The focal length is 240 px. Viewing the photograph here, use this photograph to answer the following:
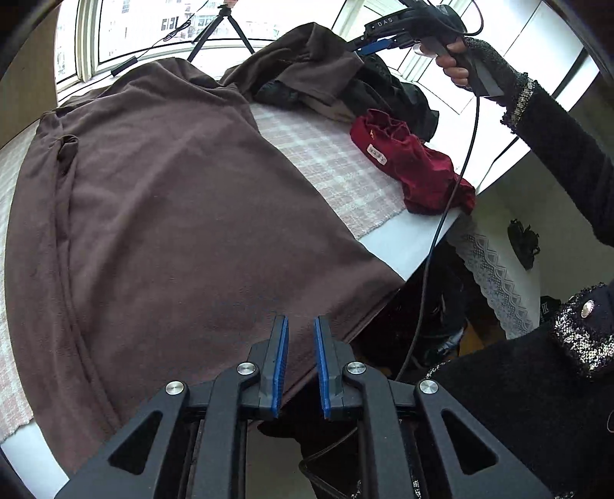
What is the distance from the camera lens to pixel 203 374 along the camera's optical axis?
15.8cm

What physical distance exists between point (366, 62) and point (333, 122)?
14.8 cm

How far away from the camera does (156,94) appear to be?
0.283 metres

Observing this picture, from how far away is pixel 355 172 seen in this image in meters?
0.296

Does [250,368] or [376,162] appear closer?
[250,368]

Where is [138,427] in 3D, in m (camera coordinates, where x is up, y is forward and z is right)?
(-0.050, 0.044, -0.050)

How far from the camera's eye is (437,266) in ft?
2.293

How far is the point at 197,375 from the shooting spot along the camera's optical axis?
155 millimetres

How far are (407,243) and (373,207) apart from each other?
6.0 centimetres

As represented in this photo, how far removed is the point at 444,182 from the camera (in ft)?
0.941

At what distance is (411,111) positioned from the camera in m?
0.340

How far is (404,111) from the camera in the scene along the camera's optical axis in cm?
33.9

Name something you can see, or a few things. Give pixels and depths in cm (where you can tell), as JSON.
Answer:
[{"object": "pink checked cloth", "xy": [330, 169], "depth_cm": 28.2}, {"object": "brown garment", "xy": [161, 215]}]

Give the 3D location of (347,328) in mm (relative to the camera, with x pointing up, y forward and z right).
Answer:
(-63, 209, 39)

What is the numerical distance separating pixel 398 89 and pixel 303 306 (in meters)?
0.419

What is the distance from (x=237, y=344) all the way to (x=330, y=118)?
1.219ft

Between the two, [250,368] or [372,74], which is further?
[372,74]

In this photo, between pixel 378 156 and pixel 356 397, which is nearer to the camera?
pixel 356 397
